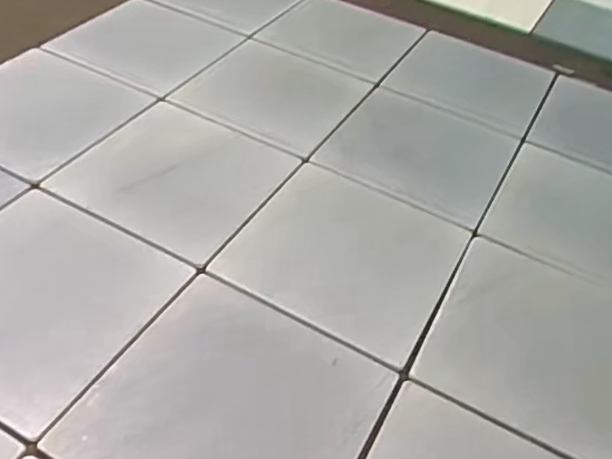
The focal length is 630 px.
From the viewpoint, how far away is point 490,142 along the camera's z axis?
117.6cm

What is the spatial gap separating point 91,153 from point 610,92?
1196mm

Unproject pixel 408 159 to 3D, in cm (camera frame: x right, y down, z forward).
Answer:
(19.8, -13.5, 120.3)

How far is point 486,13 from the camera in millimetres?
1646

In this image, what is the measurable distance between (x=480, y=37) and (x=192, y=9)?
28.19 inches

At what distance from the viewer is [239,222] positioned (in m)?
0.96

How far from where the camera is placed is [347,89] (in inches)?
48.96

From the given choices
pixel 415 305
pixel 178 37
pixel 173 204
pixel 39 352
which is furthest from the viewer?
pixel 178 37

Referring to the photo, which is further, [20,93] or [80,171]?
[20,93]

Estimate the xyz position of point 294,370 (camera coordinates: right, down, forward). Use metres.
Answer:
(-0.014, 0.176, 0.778)

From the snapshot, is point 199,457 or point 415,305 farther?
point 415,305

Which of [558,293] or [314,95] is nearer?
[558,293]

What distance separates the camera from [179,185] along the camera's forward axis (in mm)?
1019

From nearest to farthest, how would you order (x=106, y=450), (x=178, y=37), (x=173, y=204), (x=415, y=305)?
(x=106, y=450)
(x=415, y=305)
(x=173, y=204)
(x=178, y=37)

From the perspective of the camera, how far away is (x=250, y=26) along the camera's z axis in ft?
4.67

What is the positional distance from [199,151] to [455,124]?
49.9cm

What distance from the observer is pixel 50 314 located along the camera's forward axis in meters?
0.80

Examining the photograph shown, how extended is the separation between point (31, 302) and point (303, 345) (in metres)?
0.36

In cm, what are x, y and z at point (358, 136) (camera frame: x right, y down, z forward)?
(9.8, -17.1, 115.5)

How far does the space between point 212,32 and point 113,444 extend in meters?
0.96

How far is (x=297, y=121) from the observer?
3.864 feet

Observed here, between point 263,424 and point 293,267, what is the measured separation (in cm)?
24.5

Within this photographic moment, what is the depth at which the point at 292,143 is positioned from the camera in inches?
44.78
